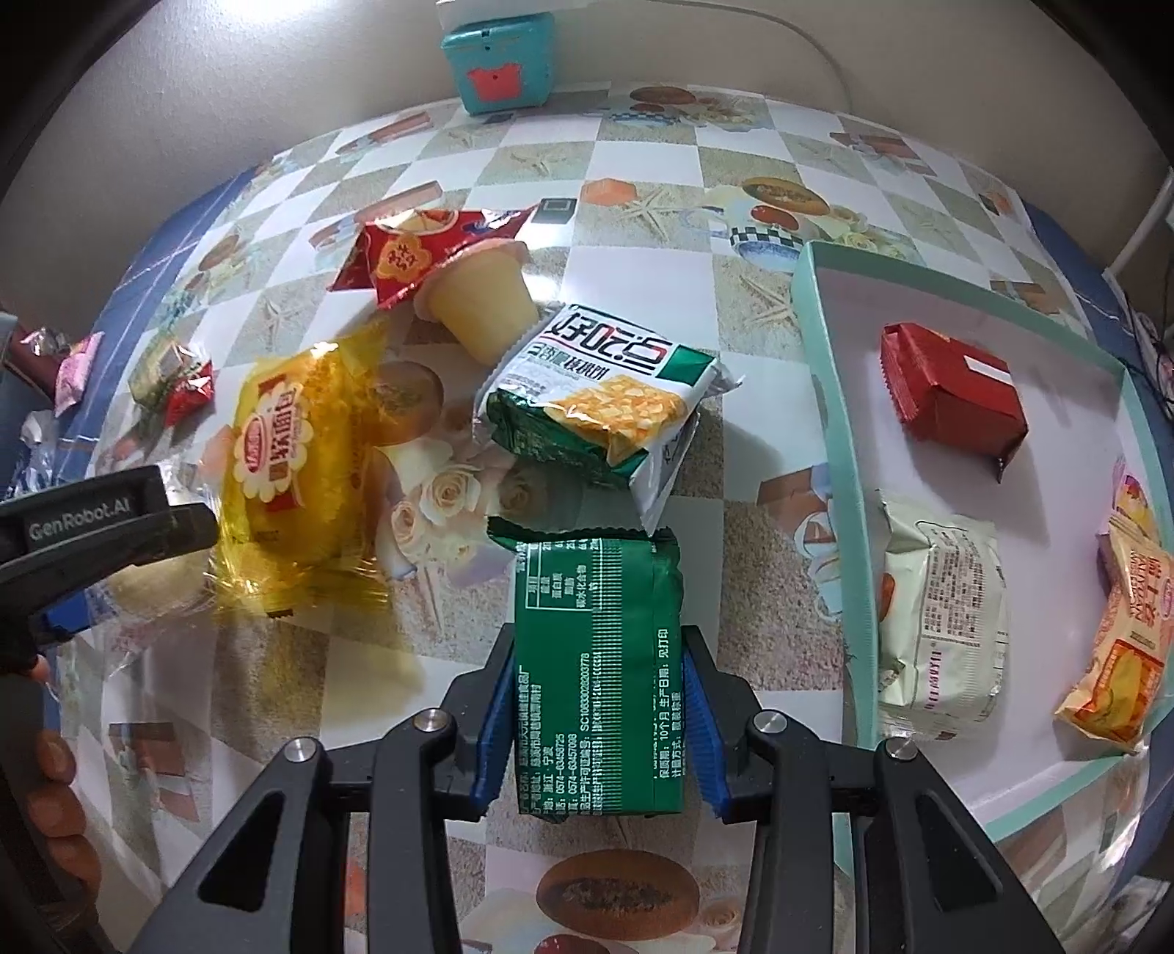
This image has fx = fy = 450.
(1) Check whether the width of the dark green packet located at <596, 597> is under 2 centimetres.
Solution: No
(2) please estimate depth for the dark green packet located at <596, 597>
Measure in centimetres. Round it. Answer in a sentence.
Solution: Relative to the camera, the dark green packet located at <596, 597> sits at a depth of 10 centimetres.
